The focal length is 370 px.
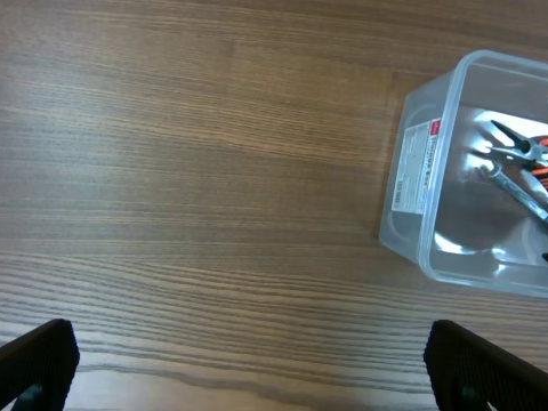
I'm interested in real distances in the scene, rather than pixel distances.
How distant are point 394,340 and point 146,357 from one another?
0.263m

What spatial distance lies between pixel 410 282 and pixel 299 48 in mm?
270

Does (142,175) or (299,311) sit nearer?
(142,175)

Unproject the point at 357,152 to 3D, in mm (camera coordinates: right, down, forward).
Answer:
(85, -54, 384)

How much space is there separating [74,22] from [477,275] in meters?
0.484

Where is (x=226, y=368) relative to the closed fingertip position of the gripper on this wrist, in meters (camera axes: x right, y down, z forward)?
(-0.043, 0.133, 0.283)

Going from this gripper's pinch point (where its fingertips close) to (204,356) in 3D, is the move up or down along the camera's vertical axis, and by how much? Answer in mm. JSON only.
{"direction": "down", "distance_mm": 120}

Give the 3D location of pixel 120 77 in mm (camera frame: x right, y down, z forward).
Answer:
(-142, -119, 335)

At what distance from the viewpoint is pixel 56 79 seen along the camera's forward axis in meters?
0.325

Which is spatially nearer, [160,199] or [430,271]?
[430,271]

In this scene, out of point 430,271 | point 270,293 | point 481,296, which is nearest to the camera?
point 430,271

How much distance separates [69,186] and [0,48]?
0.134 m

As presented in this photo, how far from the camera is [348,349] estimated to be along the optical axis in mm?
401

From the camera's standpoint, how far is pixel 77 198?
0.336 m

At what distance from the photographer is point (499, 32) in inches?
15.86

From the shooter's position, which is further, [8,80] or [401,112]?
[401,112]

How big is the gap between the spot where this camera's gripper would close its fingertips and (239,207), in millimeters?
274

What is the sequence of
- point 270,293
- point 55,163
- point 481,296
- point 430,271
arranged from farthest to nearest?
point 481,296, point 270,293, point 55,163, point 430,271

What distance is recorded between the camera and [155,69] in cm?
34.0

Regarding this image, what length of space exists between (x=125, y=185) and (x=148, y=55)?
4.86 inches

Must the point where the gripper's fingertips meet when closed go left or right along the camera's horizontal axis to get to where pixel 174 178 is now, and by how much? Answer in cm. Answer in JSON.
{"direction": "left", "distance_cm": 9.0}

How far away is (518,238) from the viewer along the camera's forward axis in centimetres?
42.9

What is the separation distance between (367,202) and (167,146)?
20.9 cm

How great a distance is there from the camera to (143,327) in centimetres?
35.8

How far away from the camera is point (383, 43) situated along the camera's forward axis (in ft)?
1.245

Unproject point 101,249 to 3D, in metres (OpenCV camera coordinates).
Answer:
(-0.165, 0.042, 0.344)

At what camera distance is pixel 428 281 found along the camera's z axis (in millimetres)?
413
